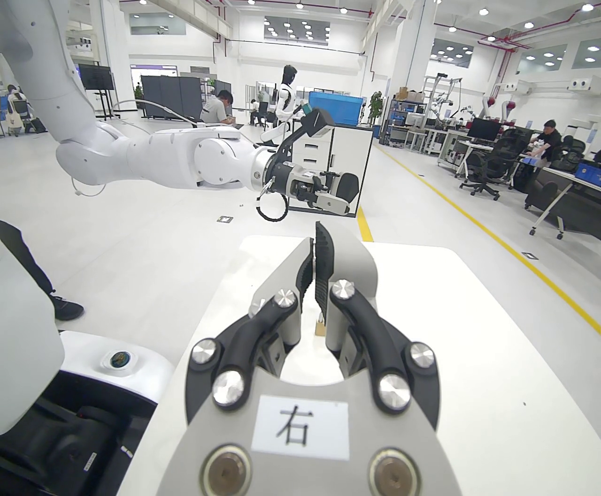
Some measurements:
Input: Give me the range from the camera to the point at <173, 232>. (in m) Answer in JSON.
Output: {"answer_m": 1.965}
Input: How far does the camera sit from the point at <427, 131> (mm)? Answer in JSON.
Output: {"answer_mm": 5620}
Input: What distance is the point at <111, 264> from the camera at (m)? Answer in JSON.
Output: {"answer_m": 1.559}
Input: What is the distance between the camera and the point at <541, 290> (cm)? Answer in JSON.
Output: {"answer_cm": 172.3}
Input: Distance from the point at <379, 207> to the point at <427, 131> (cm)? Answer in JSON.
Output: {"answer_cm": 411.5}
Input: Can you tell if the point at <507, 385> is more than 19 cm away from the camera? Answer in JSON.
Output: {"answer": true}
